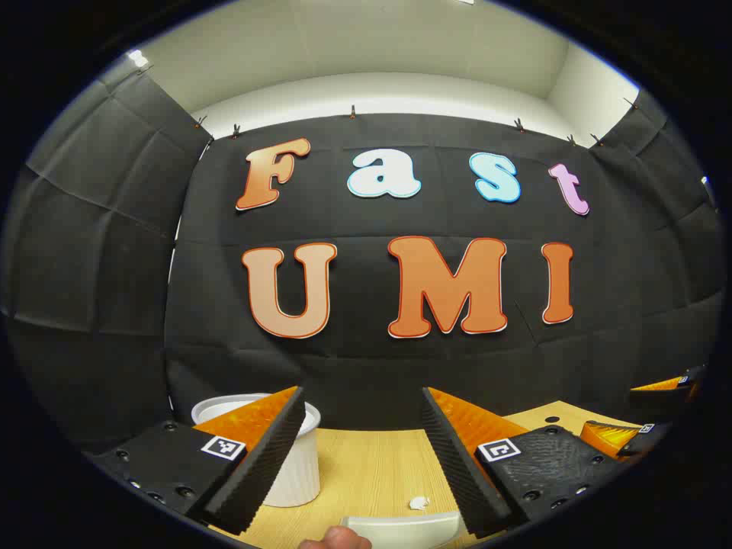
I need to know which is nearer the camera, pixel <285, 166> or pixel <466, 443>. pixel <466, 443>
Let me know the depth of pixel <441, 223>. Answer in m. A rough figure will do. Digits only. 0.63
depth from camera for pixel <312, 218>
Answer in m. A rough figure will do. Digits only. 0.64
